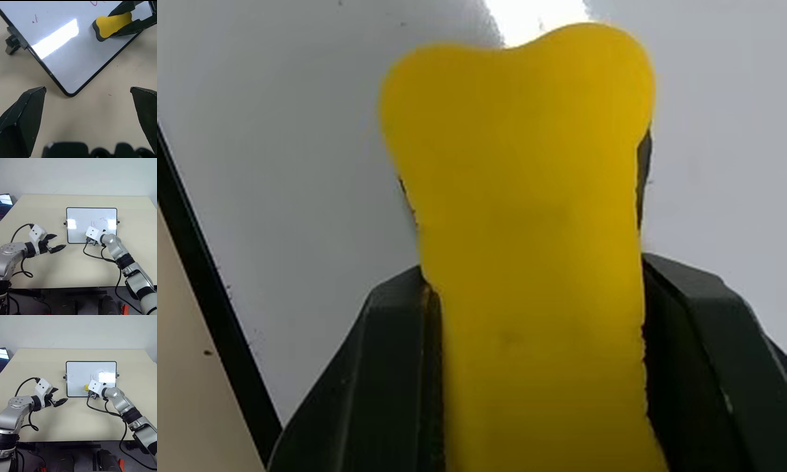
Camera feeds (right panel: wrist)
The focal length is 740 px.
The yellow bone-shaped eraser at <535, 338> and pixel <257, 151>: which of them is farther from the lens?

Pixel <257, 151>.

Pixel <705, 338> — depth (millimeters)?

~72mm.

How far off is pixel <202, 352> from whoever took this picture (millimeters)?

~117mm.

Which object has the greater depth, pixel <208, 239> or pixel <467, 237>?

Pixel <208, 239>.

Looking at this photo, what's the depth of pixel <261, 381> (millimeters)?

~116mm.

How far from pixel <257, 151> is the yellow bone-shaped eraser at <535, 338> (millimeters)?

~63mm.

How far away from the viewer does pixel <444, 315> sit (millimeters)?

~81mm.

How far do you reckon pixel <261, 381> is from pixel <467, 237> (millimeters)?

~51mm.

